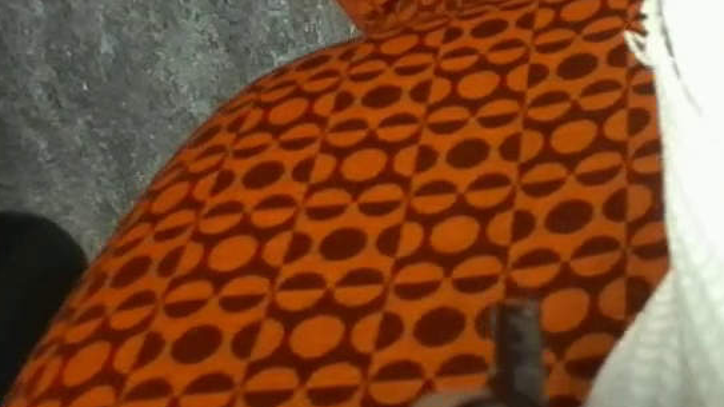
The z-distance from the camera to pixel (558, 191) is 24.6 cm.
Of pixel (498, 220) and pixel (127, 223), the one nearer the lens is pixel (498, 220).
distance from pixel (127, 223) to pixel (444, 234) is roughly 10.5 cm
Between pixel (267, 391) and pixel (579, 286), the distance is 7.6 cm.
